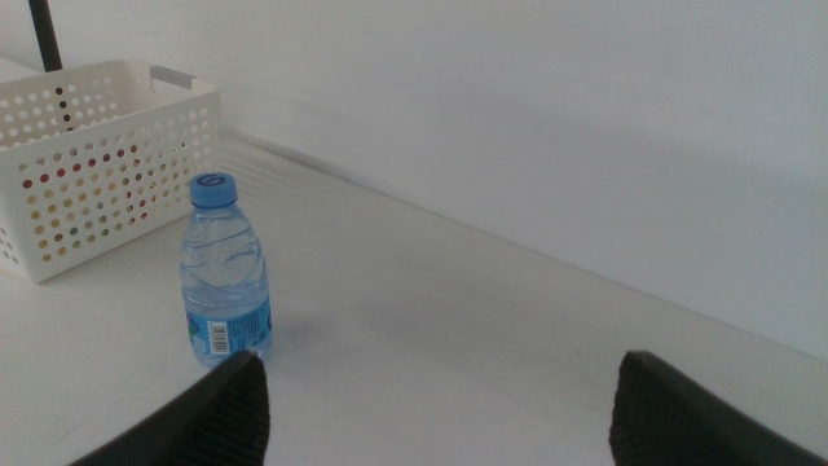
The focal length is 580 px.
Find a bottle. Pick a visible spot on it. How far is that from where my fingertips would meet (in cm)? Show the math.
Where the fingertips would meet: pixel (446, 389), depth ≈ 11.9 cm
Bottle: pixel (228, 280), depth ≈ 44.0 cm
Ahead = object depth - fingertip depth = 44.0 - 11.9 = 32.1 cm
Right of the fingertips ≈ -14.6 cm
Down from the fingertips ≈ 0.4 cm
Total distance = sqrt(ahead^2 + right^2 + down^2) = sqrt(32.1^2 + (-14.6)^2 + 0.4^2) = 35.3 cm
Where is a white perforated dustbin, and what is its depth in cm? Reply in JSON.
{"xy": [89, 154], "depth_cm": 55.9}
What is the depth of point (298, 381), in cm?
48.6
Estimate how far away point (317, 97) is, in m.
0.777
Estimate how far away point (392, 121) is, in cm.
72.5
